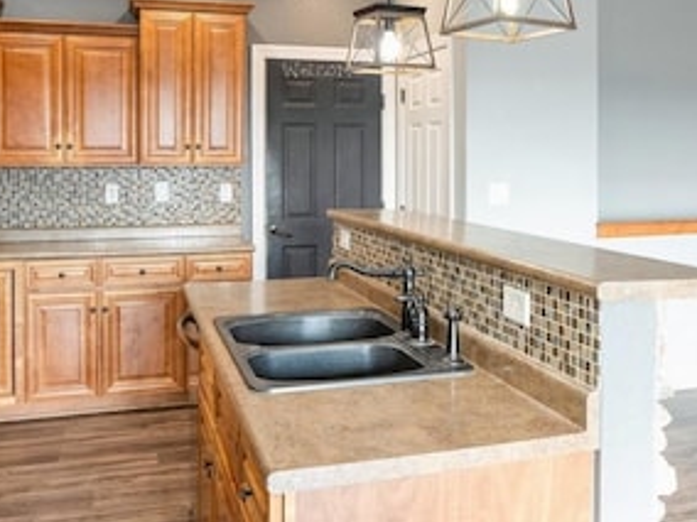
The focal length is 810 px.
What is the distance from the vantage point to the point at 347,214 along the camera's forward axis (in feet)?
10.9

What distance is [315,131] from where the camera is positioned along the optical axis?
5212 mm

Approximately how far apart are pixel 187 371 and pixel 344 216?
180 centimetres

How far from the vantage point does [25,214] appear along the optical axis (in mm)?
4924

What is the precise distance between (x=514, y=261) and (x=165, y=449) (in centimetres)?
270

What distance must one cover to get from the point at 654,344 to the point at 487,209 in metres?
2.56

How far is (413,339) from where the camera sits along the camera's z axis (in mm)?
2355

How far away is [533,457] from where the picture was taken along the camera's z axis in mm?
1606

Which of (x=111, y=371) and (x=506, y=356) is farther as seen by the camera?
(x=111, y=371)

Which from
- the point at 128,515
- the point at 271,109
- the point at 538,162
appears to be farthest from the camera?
the point at 271,109

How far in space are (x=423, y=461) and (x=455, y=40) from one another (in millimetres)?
3114

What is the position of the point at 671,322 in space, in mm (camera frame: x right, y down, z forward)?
(1970, 365, 4908)

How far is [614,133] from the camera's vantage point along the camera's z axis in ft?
19.9

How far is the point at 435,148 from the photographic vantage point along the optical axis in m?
4.54

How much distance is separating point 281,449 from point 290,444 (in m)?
0.03

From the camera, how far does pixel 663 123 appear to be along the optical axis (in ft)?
20.1

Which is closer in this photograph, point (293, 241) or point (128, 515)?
point (128, 515)

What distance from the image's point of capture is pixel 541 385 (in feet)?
5.88

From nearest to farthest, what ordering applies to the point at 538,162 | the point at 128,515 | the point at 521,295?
the point at 521,295 < the point at 128,515 < the point at 538,162

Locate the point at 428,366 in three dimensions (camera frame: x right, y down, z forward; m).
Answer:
(0.21, 0.26, 2.10)

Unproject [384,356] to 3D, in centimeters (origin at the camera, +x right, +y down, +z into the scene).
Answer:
(11, 26, 235)

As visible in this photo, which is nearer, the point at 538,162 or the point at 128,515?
the point at 128,515

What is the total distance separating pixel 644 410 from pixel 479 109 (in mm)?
2660
